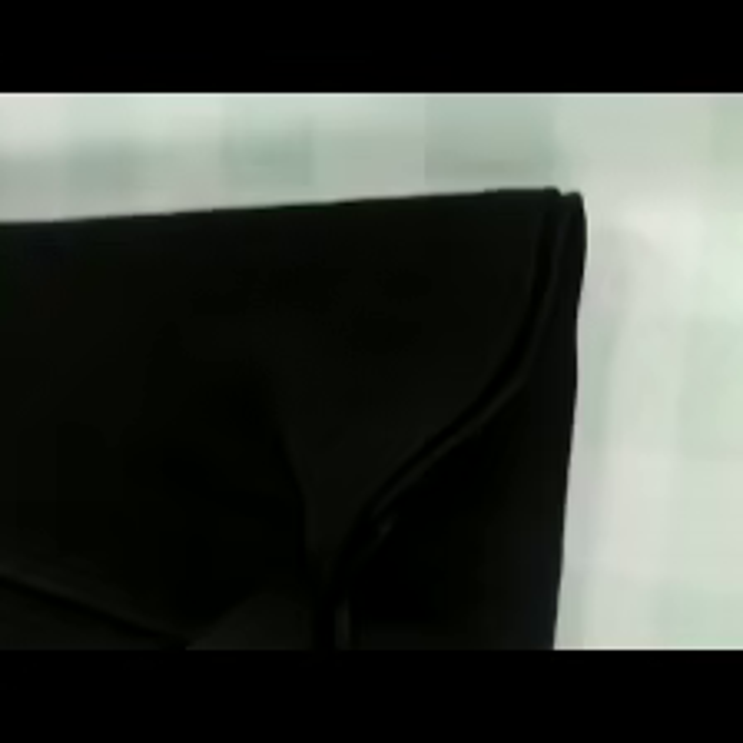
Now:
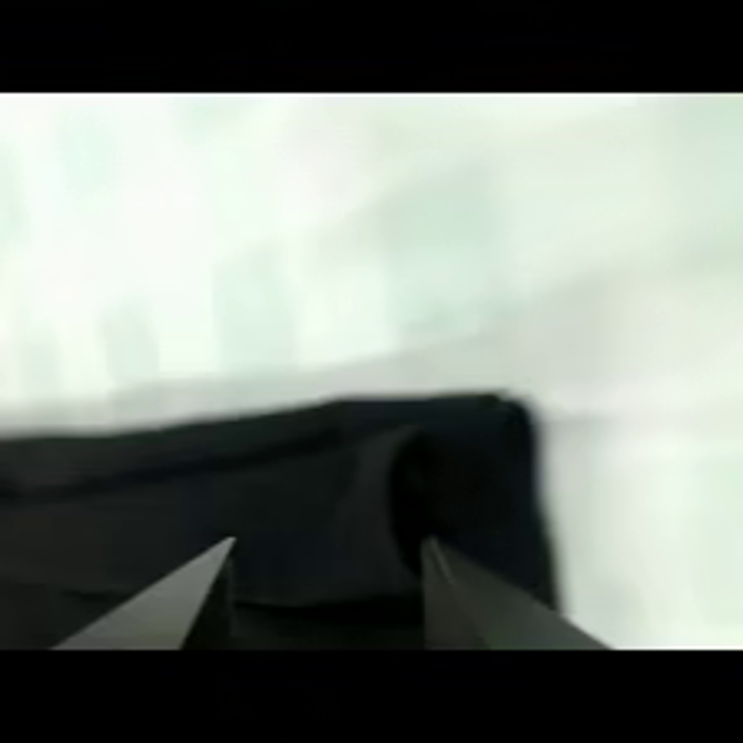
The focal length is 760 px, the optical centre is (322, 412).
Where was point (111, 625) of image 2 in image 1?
moved
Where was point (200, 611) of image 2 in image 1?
on the gripper
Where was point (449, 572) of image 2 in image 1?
on the gripper
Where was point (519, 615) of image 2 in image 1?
on the gripper
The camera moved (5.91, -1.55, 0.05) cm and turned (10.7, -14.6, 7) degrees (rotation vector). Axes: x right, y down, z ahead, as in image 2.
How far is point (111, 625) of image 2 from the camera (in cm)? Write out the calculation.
Match in image 1: it moved, so can't triangulate
Depth: about 13.9 cm
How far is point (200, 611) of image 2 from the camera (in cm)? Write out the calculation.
Match in image 1: it moves with the camera, so can't triangulate
Depth: about 15.6 cm
